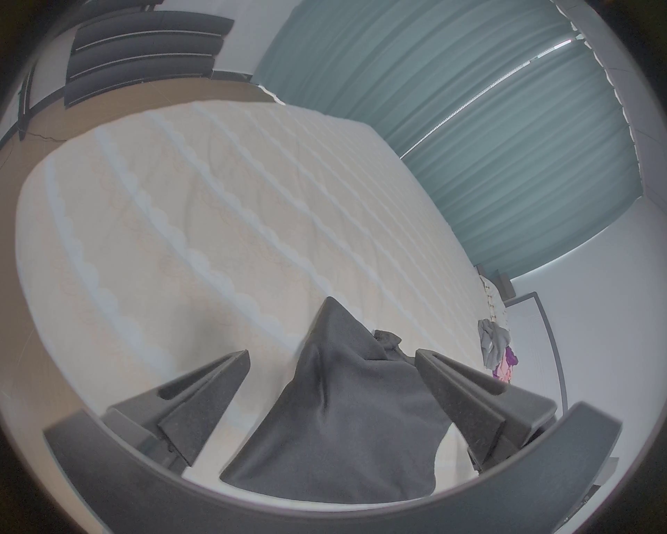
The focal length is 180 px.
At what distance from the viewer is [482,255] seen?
1.50 meters

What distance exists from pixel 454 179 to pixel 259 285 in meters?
1.67

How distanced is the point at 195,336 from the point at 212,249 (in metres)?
0.07

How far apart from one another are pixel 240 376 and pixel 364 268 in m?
0.22

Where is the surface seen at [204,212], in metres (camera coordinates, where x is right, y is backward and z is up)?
(-0.123, -0.146, 0.052)

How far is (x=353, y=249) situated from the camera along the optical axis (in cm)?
27.0

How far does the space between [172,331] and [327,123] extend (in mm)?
648

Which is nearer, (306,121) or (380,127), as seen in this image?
(306,121)

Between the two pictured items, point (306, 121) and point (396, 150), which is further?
point (396, 150)

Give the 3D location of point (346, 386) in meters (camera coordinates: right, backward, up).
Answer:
(0.012, -0.143, -0.106)

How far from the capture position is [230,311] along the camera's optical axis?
0.13 metres

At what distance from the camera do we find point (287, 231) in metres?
0.20

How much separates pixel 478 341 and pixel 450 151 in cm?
134.6

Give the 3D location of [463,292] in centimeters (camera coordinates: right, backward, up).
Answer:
(54.0, -64.5, -10.6)

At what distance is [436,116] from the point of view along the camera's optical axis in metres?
0.97

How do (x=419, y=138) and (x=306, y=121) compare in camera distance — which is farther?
(x=419, y=138)

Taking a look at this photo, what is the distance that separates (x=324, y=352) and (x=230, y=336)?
0.261 feet

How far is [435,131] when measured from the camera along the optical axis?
1.04m

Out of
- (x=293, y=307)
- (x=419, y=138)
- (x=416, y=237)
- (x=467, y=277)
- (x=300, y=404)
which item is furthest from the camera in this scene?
(x=419, y=138)

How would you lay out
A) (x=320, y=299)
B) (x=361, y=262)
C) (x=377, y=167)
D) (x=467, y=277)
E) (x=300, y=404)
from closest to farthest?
(x=300, y=404) → (x=320, y=299) → (x=361, y=262) → (x=377, y=167) → (x=467, y=277)

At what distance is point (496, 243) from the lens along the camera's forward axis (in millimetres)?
1359

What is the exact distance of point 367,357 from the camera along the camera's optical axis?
17.6 cm

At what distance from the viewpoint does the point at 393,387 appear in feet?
0.58
